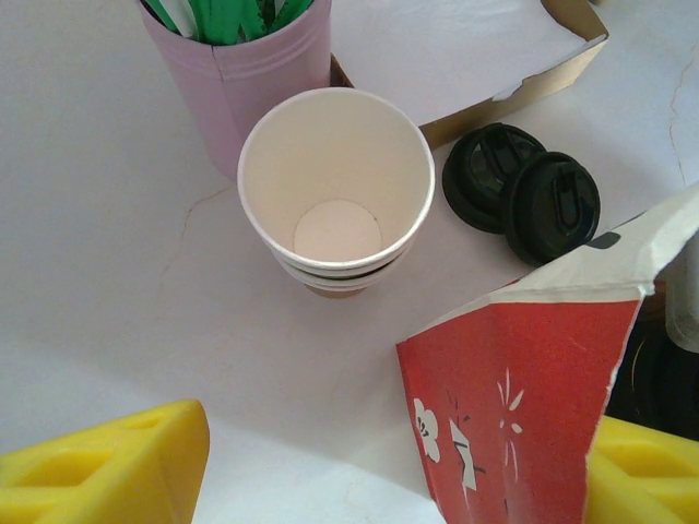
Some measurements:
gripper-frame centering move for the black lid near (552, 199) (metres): right by 0.143 / down by 0.022
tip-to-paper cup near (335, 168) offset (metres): left by 0.012 / up by 0.011 / forward by 0.186
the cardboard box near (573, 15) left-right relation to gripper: right
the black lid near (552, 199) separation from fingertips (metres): 0.273
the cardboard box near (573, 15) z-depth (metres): 0.364
